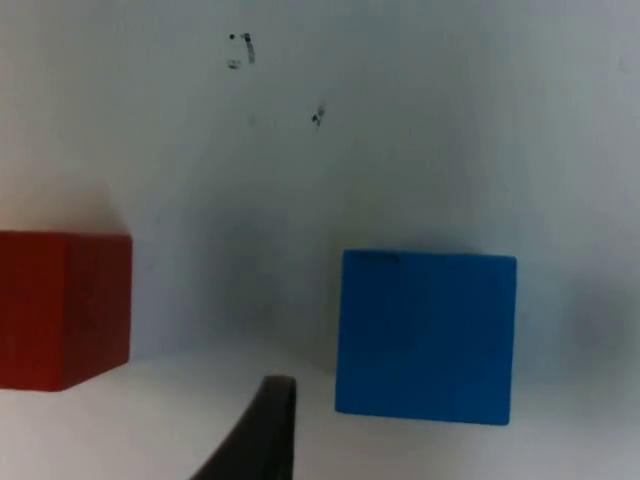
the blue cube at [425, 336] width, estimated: 49 mm
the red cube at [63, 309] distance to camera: 188 mm
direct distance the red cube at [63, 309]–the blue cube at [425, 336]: 110 mm
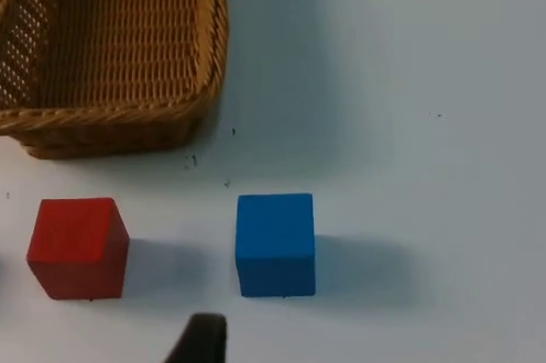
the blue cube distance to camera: 416 mm
